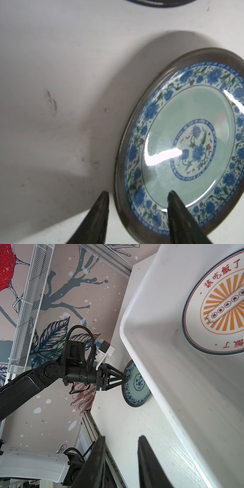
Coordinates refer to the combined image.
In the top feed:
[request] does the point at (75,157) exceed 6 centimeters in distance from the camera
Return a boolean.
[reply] true
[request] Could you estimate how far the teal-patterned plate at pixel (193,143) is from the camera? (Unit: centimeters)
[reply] 11.6 centimeters
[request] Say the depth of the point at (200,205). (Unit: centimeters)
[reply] 12.9 centimeters
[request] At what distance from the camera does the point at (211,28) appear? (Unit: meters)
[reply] 0.099 meters
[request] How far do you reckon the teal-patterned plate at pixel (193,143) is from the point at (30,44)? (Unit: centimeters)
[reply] 12.7 centimeters
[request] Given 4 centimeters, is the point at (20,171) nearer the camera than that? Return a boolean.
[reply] false
